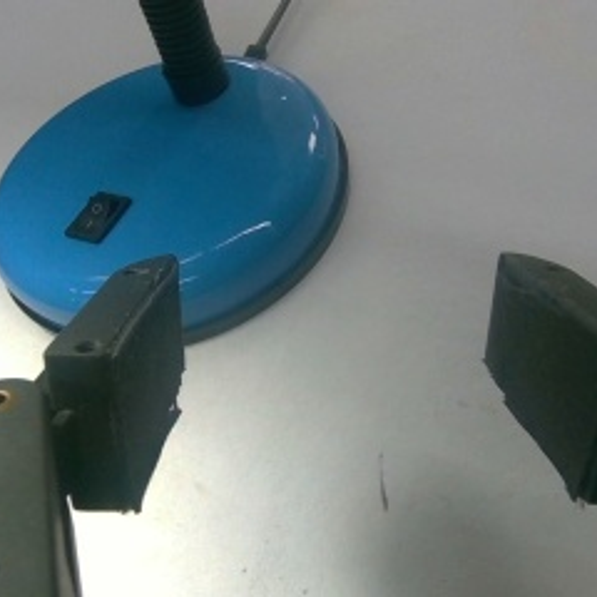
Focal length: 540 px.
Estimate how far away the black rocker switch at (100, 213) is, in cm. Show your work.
True span ≈ 2.0 cm
Opposite edges: (80, 240), (115, 195)
Span in the image = √((115 − 80)² + (240 − 195)²) = 57 px
Depth = focal length × true span / span in the image = 540 × 2.0 / 57 = 18.9 cm
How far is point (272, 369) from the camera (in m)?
0.17
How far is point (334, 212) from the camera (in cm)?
19.1
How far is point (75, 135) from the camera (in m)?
0.21
